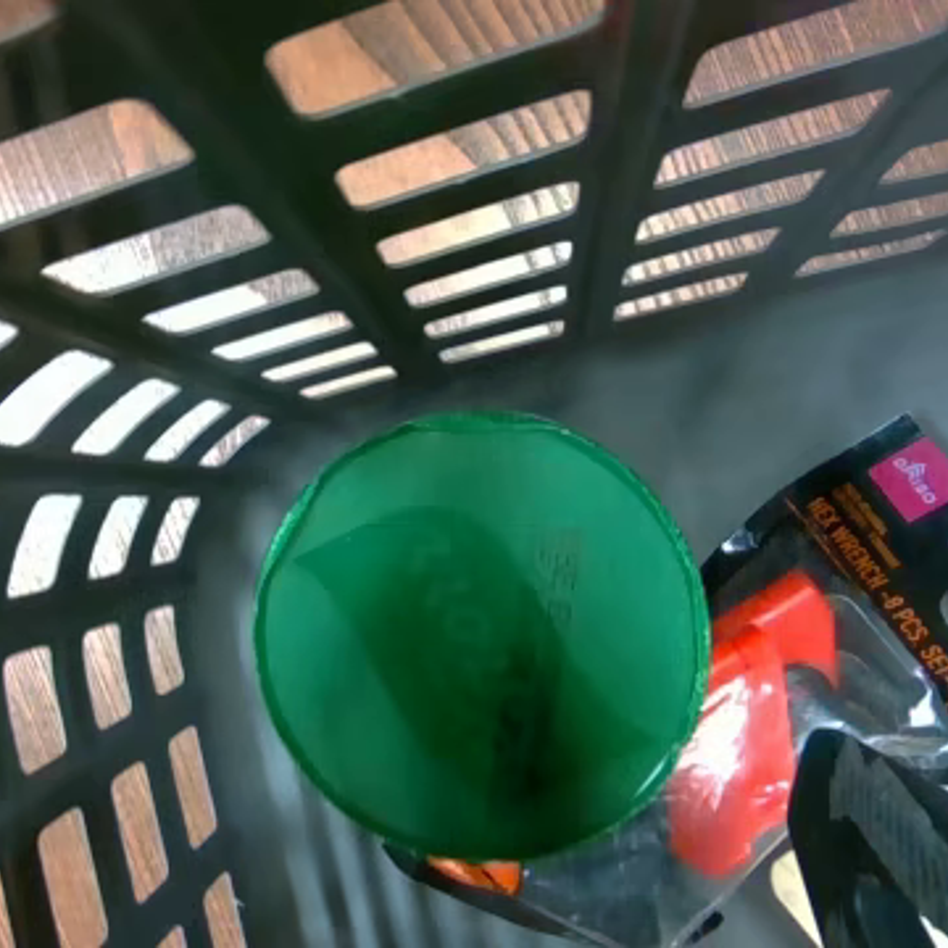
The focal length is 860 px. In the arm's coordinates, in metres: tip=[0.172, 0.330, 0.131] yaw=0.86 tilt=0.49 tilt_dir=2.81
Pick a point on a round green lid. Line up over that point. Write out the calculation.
Round green lid: pixel (485, 633)
Where the gripper would land: (407, 696)
Offset right in the image ~ 0.012 m
Offset up in the image ~ 0.010 m
Image right, in the arm's axes = (cos(yaw), sin(yaw)) = (cos(0.86), sin(0.86)) = (0.652, 0.758)
Image up, in the arm's axes = (-sin(yaw), cos(yaw)) = (-0.758, 0.652)
Move = offset right * image right + offset up * image up = 0.012 * (0.652, 0.758) + 0.010 * (-0.758, 0.652) = (0.000, 0.016) m
Goal = tip + move = (0.172, 0.330) + (0.000, 0.016) = (0.172, 0.346) m
Distance to move = sqrt(0.000**2 + 0.016**2) = 0.016 m
Lined up to begin with (within 0.02 m)? 0.016 < 0.02, so yes
